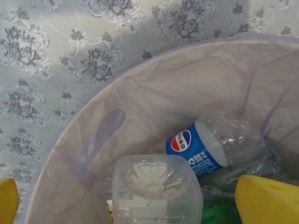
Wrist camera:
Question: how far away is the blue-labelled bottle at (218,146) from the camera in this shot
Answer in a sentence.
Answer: The blue-labelled bottle at (218,146) appears at a camera distance of 23.2 cm.

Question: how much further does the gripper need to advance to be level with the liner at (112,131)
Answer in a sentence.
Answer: Only counting the approach direction, the liner at (112,131) is forward of the fingertip plane by 14.8 cm.

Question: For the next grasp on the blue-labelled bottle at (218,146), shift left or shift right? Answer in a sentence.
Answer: Horizontally, the blue-labelled bottle at (218,146) is offset from the gripper to the right.

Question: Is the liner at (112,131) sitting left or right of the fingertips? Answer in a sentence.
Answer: Measured against the claw, the liner at (112,131) lies left.

